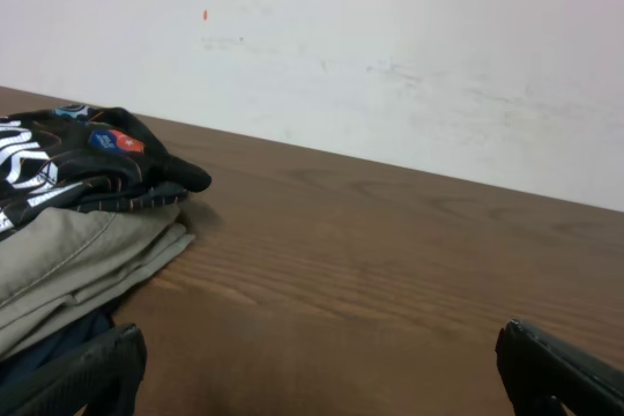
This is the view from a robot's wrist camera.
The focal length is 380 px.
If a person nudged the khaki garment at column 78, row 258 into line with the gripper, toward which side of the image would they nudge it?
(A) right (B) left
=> (A)
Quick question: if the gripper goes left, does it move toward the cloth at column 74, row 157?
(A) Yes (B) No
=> (A)
